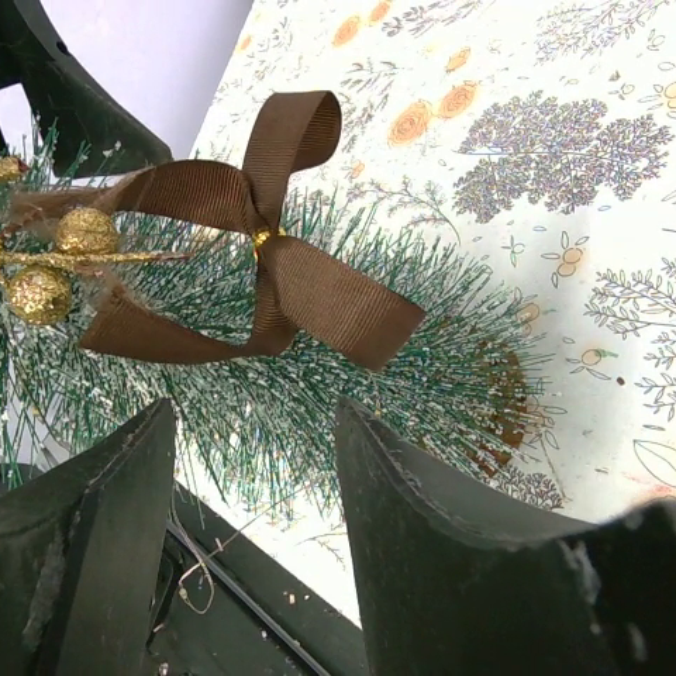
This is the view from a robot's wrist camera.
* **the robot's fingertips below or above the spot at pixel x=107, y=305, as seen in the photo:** below
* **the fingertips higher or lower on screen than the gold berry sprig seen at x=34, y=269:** lower
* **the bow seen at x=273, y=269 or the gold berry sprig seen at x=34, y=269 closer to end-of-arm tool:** bow
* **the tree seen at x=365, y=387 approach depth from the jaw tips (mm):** 42
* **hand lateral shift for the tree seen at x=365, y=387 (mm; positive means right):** 43
